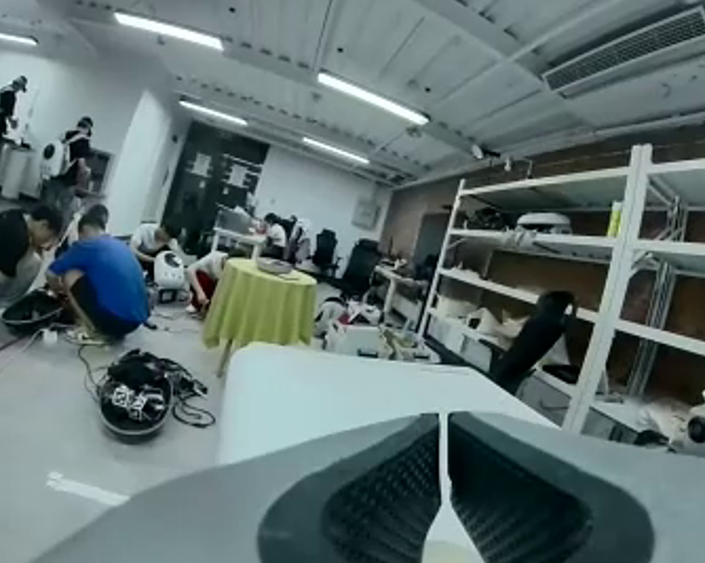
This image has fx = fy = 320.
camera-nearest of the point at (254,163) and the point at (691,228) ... point at (691,228)
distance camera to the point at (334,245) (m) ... 5.7
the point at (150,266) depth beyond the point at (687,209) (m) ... 1.8
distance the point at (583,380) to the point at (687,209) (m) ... 1.4
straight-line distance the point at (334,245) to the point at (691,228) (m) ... 5.1
